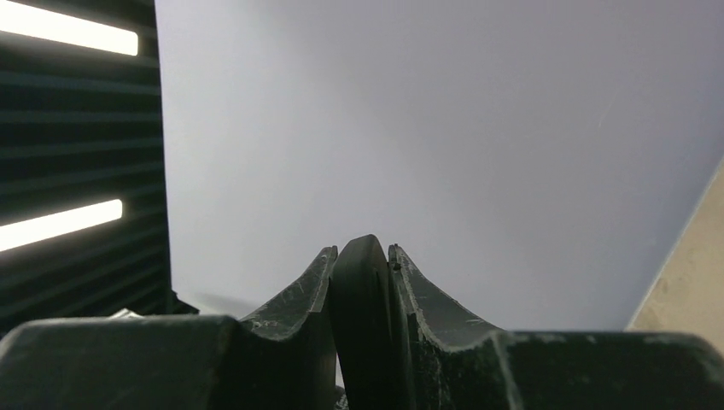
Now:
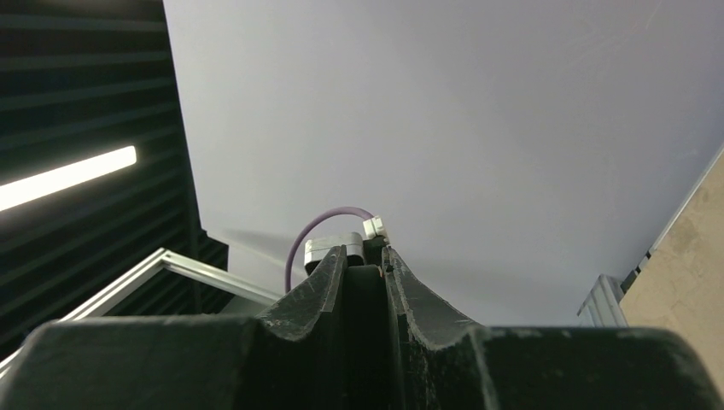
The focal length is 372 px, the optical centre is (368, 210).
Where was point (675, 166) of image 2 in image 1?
[636, 256]
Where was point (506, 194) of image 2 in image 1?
[478, 274]
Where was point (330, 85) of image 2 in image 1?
[311, 160]
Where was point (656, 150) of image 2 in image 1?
[618, 239]
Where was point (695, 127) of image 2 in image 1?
[650, 220]
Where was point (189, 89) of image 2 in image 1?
[176, 154]
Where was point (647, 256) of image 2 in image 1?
hidden
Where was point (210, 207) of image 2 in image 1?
[183, 270]
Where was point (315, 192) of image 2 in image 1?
[290, 262]
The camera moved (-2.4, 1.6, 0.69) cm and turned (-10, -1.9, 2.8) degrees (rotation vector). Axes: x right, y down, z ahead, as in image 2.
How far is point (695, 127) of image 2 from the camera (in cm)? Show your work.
Match in image 1: (650, 220)
Lens distortion: small
Without the rotation = (650, 220) rotated by (10, 1.9, -2.8) degrees = (673, 139)
Shift in x = 673 - 695 = -22 px
Pixels from centre = 673 - 368 = 305 px
Depth = (focal length × move right - pixels from centre × move ahead) / shift = (372 × (-2.4) - 305 × 0.69) / (-22) = (-892.8 - 210.45) / (-22) = -1103.25 / (-22) = 50.1 cm
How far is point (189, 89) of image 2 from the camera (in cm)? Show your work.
Match in image 1: (176, 154)
Lens distortion: small
Without the rotation = (176, 154) rotated by (10, 1.9, -2.8) degrees = (180, 96)
Shift in x = 180 - 189 = -9 px, too small to triangulate
Depth ≈ 79.6 cm
